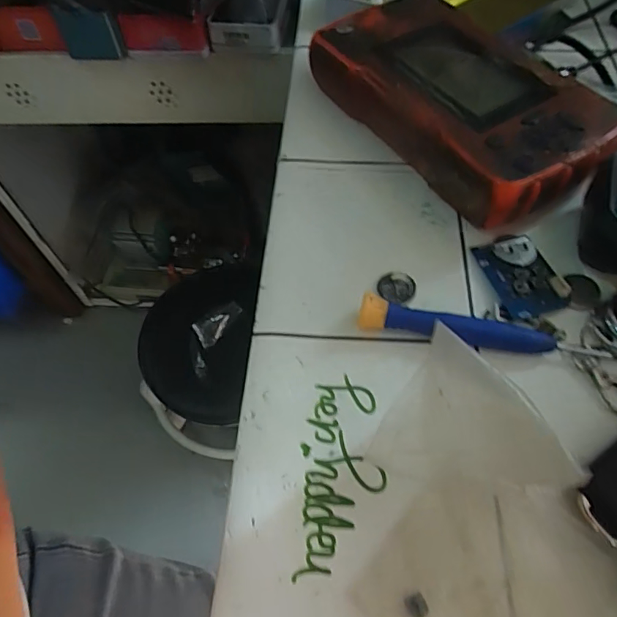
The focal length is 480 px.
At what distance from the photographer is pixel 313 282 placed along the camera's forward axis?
0.790 ft

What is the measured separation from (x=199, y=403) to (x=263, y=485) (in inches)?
22.66

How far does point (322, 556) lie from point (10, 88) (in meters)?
0.731

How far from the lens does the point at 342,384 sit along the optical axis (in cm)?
21.2

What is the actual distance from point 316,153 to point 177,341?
0.569m

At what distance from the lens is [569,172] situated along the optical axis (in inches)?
9.13

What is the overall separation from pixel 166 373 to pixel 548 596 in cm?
68.9

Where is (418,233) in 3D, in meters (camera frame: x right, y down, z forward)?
(0.058, -0.040, 0.257)

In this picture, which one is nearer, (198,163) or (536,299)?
(536,299)

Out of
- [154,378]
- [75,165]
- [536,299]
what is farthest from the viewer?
[75,165]

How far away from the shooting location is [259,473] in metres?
0.191

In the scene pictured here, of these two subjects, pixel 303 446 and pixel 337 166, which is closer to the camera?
pixel 303 446

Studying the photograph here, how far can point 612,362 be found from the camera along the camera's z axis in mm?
209

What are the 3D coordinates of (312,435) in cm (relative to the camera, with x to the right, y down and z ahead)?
(0.2, 5.3, 20.0)

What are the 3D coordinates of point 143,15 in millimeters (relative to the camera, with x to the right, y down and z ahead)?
(-185, -327, 548)

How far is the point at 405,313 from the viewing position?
0.216 m

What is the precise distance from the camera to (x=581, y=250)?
23.6cm

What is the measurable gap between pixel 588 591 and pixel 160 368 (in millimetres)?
704

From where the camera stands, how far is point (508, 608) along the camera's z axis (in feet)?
0.535

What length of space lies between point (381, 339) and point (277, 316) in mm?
51

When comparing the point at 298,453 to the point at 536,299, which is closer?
the point at 298,453

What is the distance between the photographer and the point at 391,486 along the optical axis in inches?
7.37

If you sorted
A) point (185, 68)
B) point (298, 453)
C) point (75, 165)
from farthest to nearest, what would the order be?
point (75, 165) > point (185, 68) > point (298, 453)
